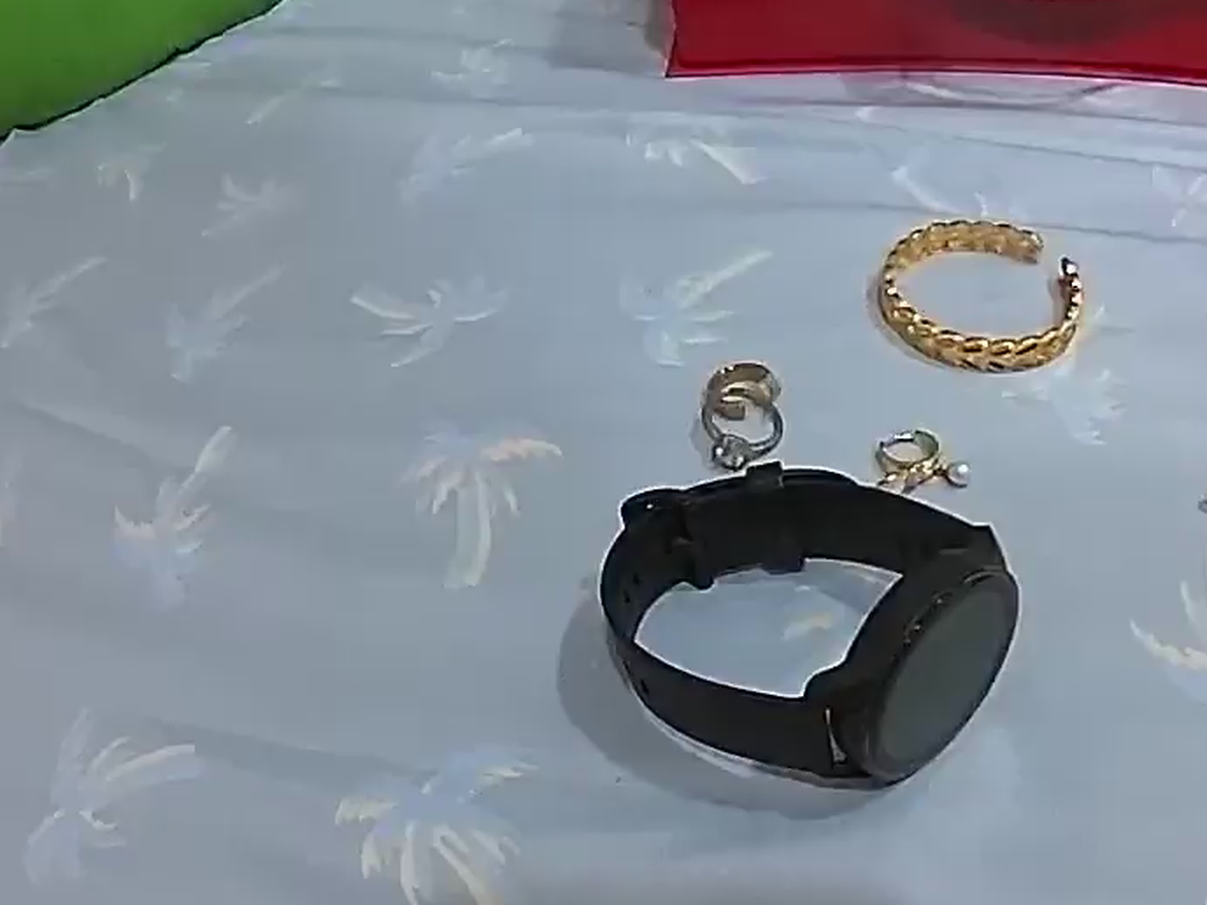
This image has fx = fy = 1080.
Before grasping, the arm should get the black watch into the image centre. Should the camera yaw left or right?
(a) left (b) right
(b) right
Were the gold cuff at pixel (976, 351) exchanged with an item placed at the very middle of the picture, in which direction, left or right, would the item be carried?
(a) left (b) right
(b) right
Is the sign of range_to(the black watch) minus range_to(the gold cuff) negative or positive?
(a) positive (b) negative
(b) negative
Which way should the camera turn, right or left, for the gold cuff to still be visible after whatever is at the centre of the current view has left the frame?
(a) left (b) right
(b) right
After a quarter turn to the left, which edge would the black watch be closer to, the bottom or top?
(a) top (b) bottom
(a) top
